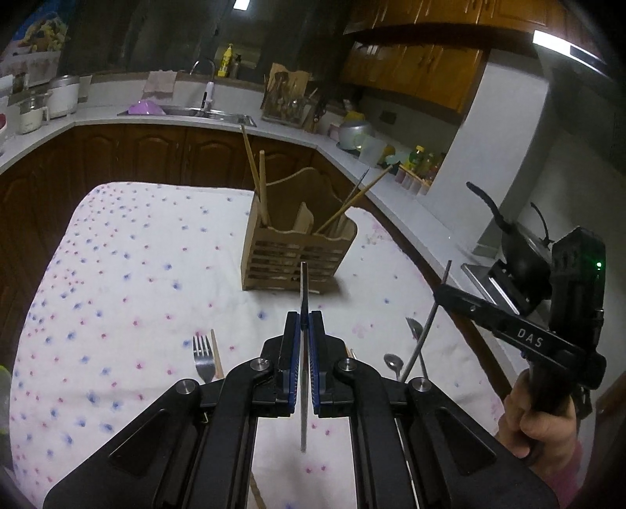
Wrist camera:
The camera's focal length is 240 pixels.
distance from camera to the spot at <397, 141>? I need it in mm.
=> 1398
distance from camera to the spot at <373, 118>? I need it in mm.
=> 1611
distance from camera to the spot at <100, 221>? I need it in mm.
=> 348
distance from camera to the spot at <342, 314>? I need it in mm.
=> 387
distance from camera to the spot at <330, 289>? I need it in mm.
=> 427
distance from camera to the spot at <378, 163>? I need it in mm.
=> 1332
